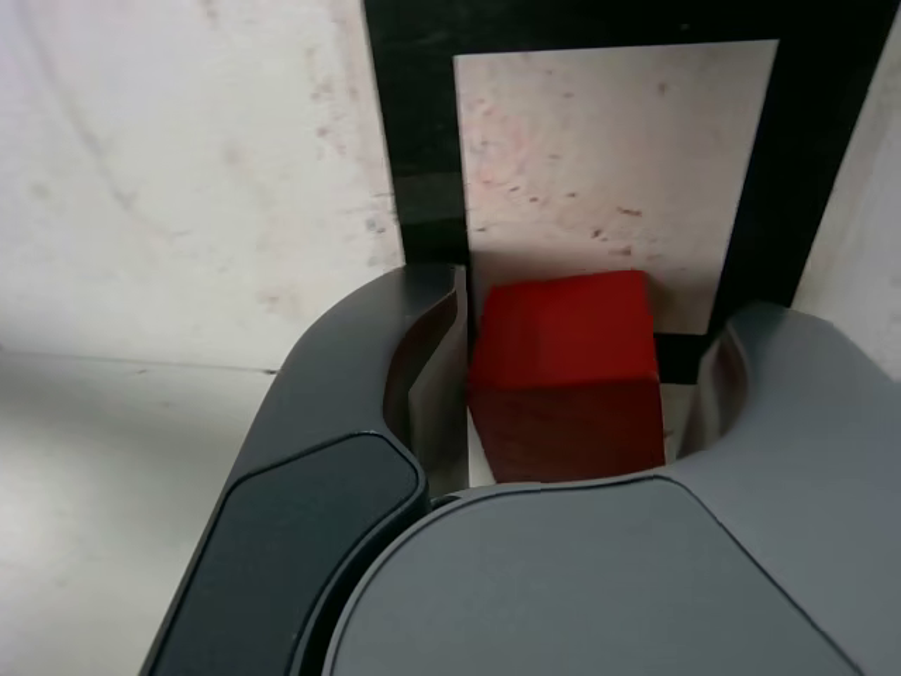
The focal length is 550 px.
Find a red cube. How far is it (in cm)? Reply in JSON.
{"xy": [565, 383], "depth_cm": 10.8}
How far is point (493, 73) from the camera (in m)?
0.108
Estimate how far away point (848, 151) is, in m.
0.105
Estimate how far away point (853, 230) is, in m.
0.115
